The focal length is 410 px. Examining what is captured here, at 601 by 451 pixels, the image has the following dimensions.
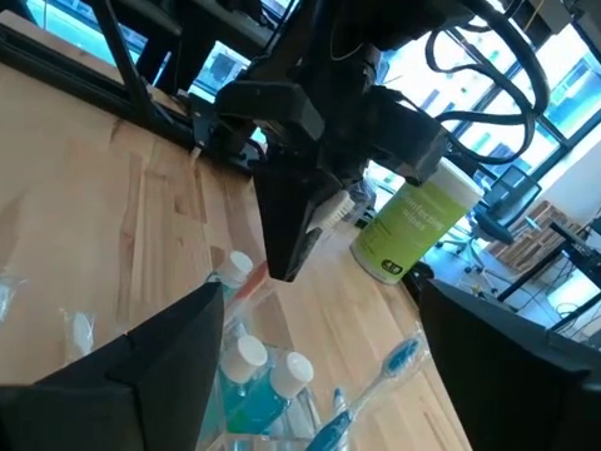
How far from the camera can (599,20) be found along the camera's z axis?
11.831 feet

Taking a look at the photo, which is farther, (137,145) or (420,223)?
(420,223)

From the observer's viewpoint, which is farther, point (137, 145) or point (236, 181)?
point (236, 181)

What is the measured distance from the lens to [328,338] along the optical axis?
0.471 meters

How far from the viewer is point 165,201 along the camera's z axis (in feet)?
1.585

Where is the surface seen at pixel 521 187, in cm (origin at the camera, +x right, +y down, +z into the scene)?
(217.3, -37.6, 402.7)

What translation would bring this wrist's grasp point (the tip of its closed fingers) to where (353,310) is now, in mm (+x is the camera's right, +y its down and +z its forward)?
(65, 97, 448)

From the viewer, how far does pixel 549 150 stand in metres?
4.176

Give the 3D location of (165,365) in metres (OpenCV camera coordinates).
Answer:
(-0.022, 0.023, 0.067)

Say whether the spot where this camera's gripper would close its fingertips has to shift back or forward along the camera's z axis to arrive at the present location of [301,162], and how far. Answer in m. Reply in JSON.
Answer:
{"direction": "forward", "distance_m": 0.146}

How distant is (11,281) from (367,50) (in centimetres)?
29.7

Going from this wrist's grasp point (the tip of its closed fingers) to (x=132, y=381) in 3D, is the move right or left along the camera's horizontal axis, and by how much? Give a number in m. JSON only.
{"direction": "left", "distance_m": 0.032}

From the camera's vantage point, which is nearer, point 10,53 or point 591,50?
point 10,53

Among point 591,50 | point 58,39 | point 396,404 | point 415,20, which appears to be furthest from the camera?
point 591,50

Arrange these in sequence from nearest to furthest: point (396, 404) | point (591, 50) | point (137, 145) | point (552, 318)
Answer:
1. point (396, 404)
2. point (137, 145)
3. point (552, 318)
4. point (591, 50)

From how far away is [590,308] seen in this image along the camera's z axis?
291.5 cm

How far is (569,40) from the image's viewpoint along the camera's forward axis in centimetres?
378.1

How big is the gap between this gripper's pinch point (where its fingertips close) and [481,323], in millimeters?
41

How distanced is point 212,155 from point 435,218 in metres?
0.358

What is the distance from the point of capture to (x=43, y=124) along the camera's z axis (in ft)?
1.467

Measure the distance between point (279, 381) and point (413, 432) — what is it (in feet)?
0.831

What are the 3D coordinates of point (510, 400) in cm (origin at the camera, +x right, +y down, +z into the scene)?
(3.7, 3.1, 7.2)

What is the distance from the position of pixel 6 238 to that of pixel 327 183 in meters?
0.254

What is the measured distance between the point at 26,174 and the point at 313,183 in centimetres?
29.2

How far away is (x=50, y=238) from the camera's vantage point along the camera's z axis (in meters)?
0.335

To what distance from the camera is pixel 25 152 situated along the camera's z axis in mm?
396

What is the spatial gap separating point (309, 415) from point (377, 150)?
22.9cm
